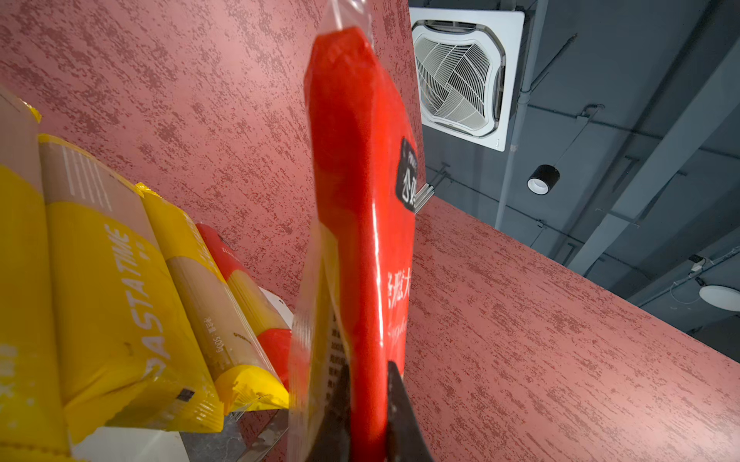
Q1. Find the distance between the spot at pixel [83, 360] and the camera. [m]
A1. 0.100 m

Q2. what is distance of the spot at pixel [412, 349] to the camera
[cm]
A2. 75.2 cm

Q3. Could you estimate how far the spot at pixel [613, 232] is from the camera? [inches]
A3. 88.5 in

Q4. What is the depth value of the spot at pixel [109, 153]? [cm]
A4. 33.5 cm

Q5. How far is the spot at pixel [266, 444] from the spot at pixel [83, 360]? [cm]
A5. 43.9 cm

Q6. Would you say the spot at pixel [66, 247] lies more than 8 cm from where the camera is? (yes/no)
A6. Yes

